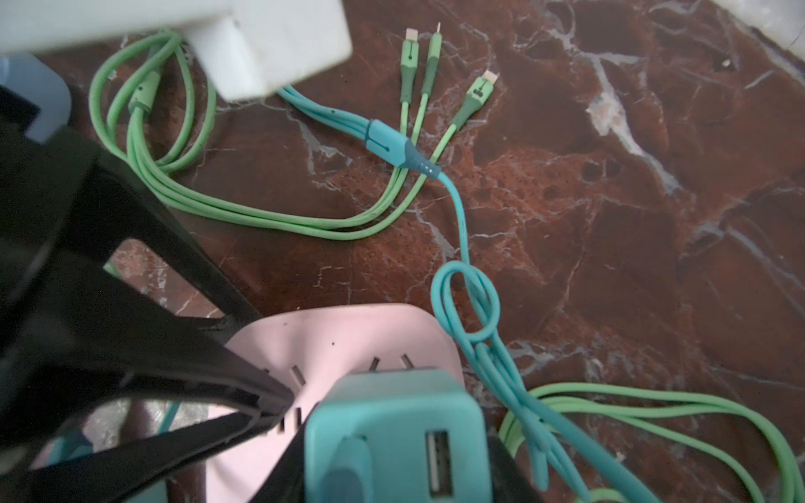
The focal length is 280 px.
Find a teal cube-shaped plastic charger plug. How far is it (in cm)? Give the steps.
Pixel: (395, 432)
Opposite edges: (305, 435), (485, 435)
Size in pixels = 485 - 305 = 180 px
Real size ≈ 4.0 cm
Depth = focal length × real size / size in pixels = 280 × 4.0 / 180 = 6.2 cm
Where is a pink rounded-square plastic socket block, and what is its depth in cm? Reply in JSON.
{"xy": [311, 346], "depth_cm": 11.0}
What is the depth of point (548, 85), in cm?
16.2
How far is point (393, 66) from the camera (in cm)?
16.2
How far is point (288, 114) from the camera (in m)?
0.156
